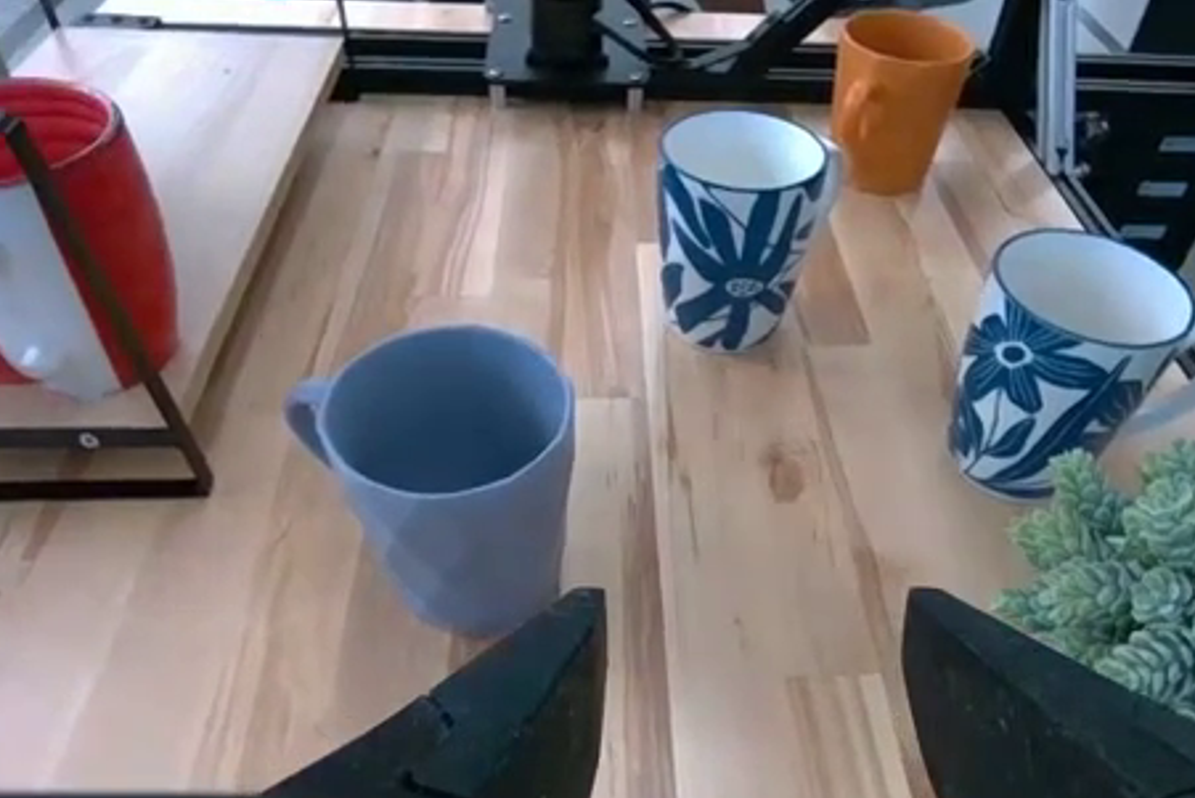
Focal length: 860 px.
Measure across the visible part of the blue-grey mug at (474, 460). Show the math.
Actual size: about 8.8 cm
Endpoints: (366, 532), (574, 395)
Apparent size = sqrt((574 - 366)^2 + (532 - 395)^2) = 249 px
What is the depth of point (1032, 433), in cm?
38.4
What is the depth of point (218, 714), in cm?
32.3
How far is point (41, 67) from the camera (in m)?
0.567
